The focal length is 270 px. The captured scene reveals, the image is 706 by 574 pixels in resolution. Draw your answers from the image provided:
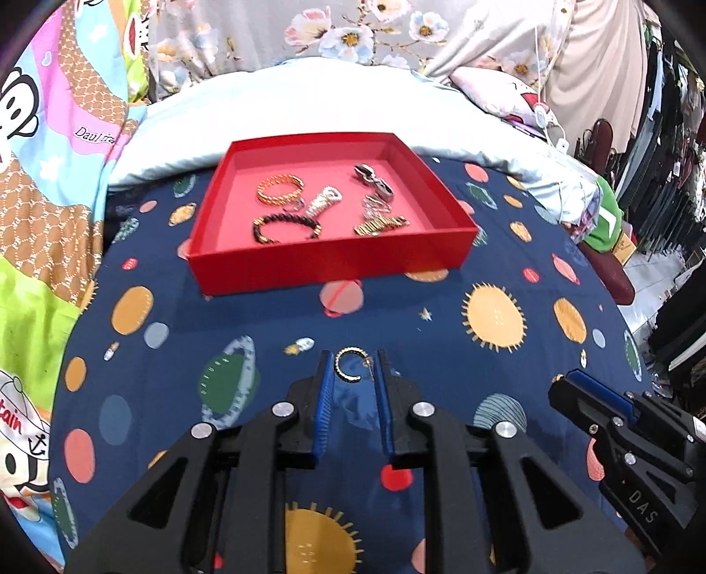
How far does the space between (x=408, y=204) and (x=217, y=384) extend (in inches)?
11.14

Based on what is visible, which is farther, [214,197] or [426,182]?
[426,182]

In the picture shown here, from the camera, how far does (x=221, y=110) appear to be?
1.512 feet

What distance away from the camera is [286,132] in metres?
0.371

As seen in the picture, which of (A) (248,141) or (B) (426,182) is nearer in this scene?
(B) (426,182)

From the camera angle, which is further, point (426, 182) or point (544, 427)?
point (426, 182)

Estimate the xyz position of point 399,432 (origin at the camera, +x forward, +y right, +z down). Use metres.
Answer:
(0.074, 0.014, 0.044)

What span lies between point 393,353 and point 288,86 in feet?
2.751

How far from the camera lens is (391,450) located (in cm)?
6.9

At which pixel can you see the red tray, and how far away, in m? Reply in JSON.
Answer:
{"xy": [326, 260], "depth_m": 0.208}

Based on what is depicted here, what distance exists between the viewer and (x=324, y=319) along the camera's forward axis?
0.211 m

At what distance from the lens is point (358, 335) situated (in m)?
0.205

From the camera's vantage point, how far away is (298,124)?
0.398 meters

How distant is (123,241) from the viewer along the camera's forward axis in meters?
0.254

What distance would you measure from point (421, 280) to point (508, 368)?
112mm

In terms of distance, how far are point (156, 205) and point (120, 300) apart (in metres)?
0.174

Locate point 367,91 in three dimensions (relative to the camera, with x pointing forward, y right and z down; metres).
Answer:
(0.654, 0.044, -0.581)

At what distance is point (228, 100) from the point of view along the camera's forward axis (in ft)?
1.751
